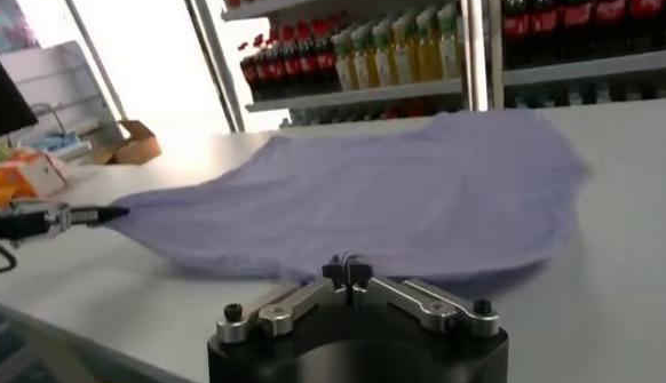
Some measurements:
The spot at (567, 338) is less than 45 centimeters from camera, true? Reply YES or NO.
YES.

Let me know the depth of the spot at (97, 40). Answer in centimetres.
279 centimeters.

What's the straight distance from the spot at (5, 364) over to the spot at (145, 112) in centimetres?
192 centimeters.

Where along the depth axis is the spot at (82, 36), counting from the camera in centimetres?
283 centimeters.

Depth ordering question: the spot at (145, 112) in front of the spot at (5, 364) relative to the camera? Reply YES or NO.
NO.

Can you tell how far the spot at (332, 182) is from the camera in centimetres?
57 centimeters.

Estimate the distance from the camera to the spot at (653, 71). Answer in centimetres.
109 centimeters.

